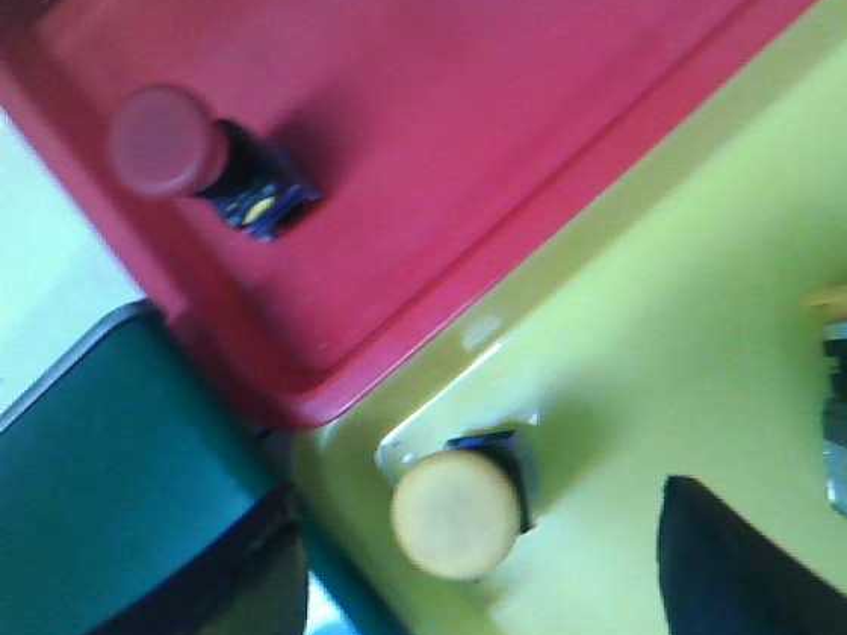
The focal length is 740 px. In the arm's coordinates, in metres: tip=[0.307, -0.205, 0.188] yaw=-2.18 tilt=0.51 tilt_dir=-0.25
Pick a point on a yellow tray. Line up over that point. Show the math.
Yellow tray: at (654, 339)
Going straight down, the gripper lands at: (584, 471)
Error right in the picture ≈ 0.028 m
Error up in the picture ≈ 0.049 m
Picture right, in the arm's axes = (cos(yaw), sin(yaw)) = (cos(-2.18), sin(-2.18)) = (-0.572, -0.820)
Picture up, in the arm's axes = (-sin(yaw), cos(yaw)) = (0.820, -0.572)
Move = error right × picture right + error up × picture up = 0.028 × (-0.572, -0.820) + 0.049 × (0.820, -0.572) = (0.024, -0.051) m
New position = tip + move = (0.307, -0.205) + (0.024, -0.051) = (0.331, -0.256) m
Distance to move = √(0.024² + (-0.051)²) = 0.056 m
Lined up already (within 0.02 m)? 0.056 ≥ 0.02, so no
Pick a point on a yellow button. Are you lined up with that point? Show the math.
Yellow button: at (456, 511)
Going straight down, the gripper lands at: (584, 471)
Error right in the picture ≈ -0.032 m
Error up in the picture ≈ -0.007 m
Picture right, in the arm's axes = (cos(yaw), sin(yaw)) = (cos(-2.18), sin(-2.18)) = (-0.572, -0.820)
Picture up, in the arm's axes = (-sin(yaw), cos(yaw)) = (0.820, -0.572)
Move = error right × picture right + error up × picture up = -0.032 × (-0.572, -0.820) + (-0.007) × (0.820, -0.572) = (0.013, 0.030) m
New position = tip + move = (0.307, -0.205) + (0.013, 0.030) = (0.320, -0.175) m
Distance to move = √(0.013² + 0.030²) = 0.033 m
Lined up (within 0.02 m)? 0.033 ≥ 0.02, so no
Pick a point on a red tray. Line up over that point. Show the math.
Red tray: at (456, 120)
Going straight down, the gripper lands at: (584, 471)
Error right in the picture ≈ -0.045 m
Error up in the picture ≈ 0.140 m
Picture right, in the arm's axes = (cos(yaw), sin(yaw)) = (cos(-2.18), sin(-2.18)) = (-0.572, -0.820)
Picture up, in the arm's axes = (-sin(yaw), cos(yaw)) = (0.820, -0.572)
Move = error right × picture right + error up × picture up = -0.045 × (-0.572, -0.820) + 0.140 × (0.820, -0.572) = (0.141, -0.043) m
New position = tip + move = (0.307, -0.205) + (0.141, -0.043) = (0.448, -0.248) m
Distance to move = √(0.141² + (-0.043)²) = 0.147 m
Lined up already (within 0.02 m)? 0.147 ≥ 0.02, so no
